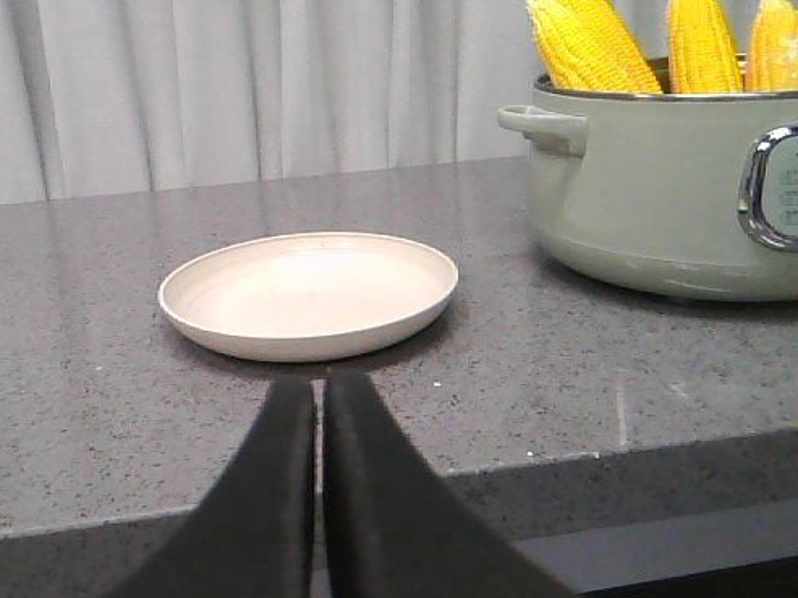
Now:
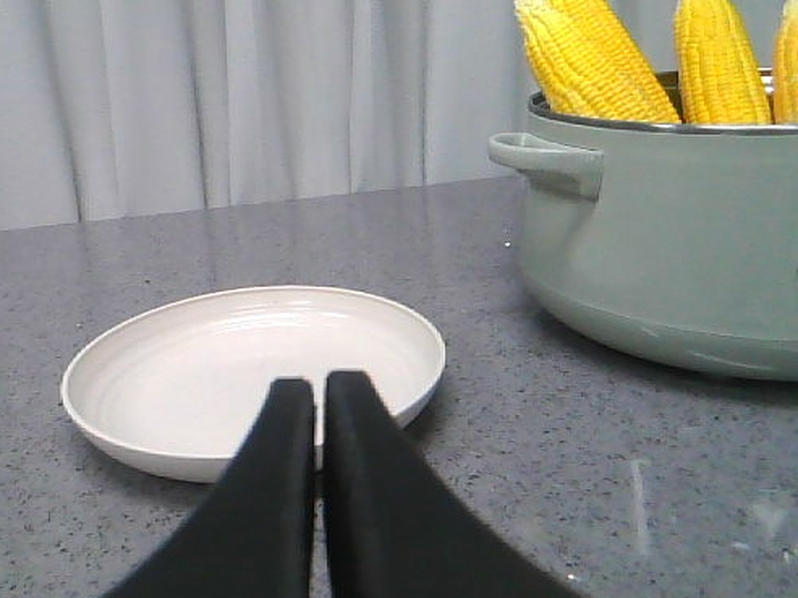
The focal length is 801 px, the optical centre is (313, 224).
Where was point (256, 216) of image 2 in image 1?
[305, 187]
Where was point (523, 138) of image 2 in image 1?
[528, 109]
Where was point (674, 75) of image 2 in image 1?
[665, 60]
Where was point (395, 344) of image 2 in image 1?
[420, 275]
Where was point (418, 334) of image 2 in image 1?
[436, 265]
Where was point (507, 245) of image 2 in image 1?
[523, 209]
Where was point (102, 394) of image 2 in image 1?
[189, 304]
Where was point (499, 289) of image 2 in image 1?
[511, 240]
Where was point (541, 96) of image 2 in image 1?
[547, 76]
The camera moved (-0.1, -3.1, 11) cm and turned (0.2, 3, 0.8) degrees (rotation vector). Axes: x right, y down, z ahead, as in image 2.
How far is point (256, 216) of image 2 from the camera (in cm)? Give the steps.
Match in image 1: (305, 187)
Lens distortion: small
Without the rotation = (305, 187) rotated by (-0.2, -3, -0.8) degrees = (263, 190)
Parallax in y = 190 - 216 = -26 px
Pixels from centre = 190 - 224 = -34 px
Depth = (focal length · move down - pixels from centre · move ahead) / parallax = (801 · (-3.1) - (-34) · 11) / (-26) = (-2483.1 - (-374)) / (-26) = -2109.1 / (-26) = 81.1 cm
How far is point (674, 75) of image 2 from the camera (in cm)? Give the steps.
Match in image 1: (665, 60)
Lens distortion: small
Without the rotation = (665, 60) rotated by (-0.2, -3, -0.8) degrees = (614, 62)
Parallax in x = 614 - 674 = -60 px
Pixels from centre = 614 - 313 = 301 px
Depth = (focal length · move right - pixels from centre · move ahead) / parallax = (801 · (-0.1) - 301 · 11) / (-60) = (-80.1 - 3311) / (-60) = -3391.1 / (-60) = 56.5 cm
